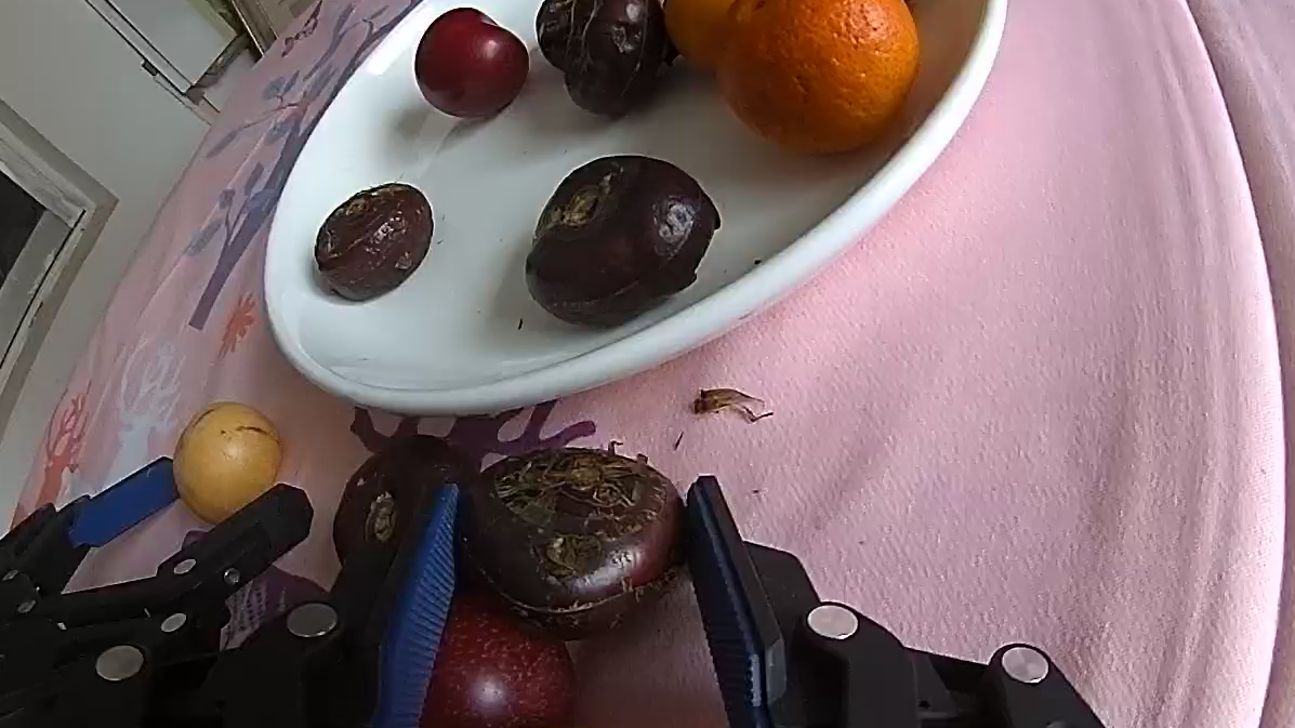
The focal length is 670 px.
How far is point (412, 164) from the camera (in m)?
0.25
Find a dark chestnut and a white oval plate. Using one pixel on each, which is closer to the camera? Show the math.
Dark chestnut: pixel (628, 227), depth ≈ 13.4 cm
White oval plate: pixel (460, 339), depth ≈ 17.7 cm
Comparison: 13.4 < 17.7
Answer: dark chestnut
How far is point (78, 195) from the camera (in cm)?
108.4
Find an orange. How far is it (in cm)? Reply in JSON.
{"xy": [820, 61], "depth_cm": 11.7}
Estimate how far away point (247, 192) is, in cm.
38.1
